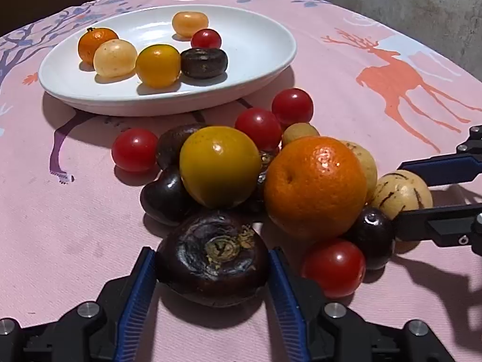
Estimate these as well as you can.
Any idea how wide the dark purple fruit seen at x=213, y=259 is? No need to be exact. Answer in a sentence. From the image, the width of the dark purple fruit seen at x=213, y=259 is estimated at 0.04 meters.
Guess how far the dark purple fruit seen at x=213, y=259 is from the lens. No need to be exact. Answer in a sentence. In this image, the depth of the dark purple fruit seen at x=213, y=259 is roughly 0.11 meters.
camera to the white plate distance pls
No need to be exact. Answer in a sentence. The estimated depth of the white plate from the camera is 0.29 meters.
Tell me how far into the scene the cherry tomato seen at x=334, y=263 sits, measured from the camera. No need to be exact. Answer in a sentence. As far as I can tell, the cherry tomato seen at x=334, y=263 is 0.11 meters from the camera.
